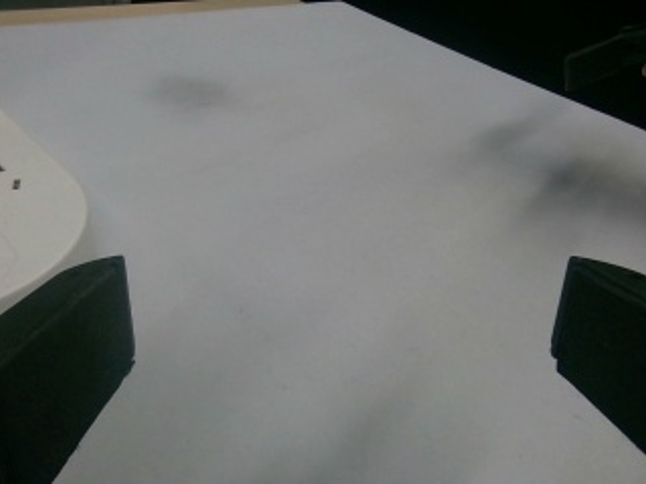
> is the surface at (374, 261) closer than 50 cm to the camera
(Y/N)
Y.
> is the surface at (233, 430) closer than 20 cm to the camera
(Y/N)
Y.
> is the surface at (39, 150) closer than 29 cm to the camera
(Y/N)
Y.
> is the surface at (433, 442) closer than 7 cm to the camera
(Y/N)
N.
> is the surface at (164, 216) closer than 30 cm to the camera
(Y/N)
Y.
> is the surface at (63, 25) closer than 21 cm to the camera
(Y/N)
N.
